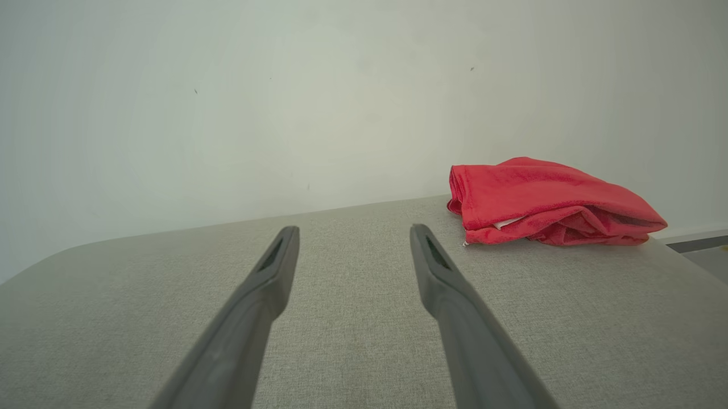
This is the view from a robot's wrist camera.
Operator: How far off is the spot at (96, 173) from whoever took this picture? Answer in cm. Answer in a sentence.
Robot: The z-distance from the camera to the spot at (96, 173) is 66.3 centimetres.
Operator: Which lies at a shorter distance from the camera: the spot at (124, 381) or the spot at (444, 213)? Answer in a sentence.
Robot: The nearer to the camera, of the spot at (124, 381) and the spot at (444, 213), is the spot at (124, 381).
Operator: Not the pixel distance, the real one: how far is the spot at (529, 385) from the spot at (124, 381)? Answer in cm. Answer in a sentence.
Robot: The 3D distance between the spot at (529, 385) and the spot at (124, 381) comes to 33.0 centimetres.
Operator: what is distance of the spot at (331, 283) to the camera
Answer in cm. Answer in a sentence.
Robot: The distance from the camera to the spot at (331, 283) is 31.7 centimetres.
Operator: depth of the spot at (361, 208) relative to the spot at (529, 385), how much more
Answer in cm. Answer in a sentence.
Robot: Along the viewing axis, the spot at (361, 208) lies beyond the spot at (529, 385) by 44.0 centimetres.
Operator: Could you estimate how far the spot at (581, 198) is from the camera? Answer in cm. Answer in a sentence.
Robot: From the viewpoint of this photo, the spot at (581, 198) is 30.0 centimetres away.
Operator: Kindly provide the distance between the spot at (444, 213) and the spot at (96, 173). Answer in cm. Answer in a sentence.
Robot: The Euclidean distance from the spot at (444, 213) to the spot at (96, 173) measures 81.8 centimetres.
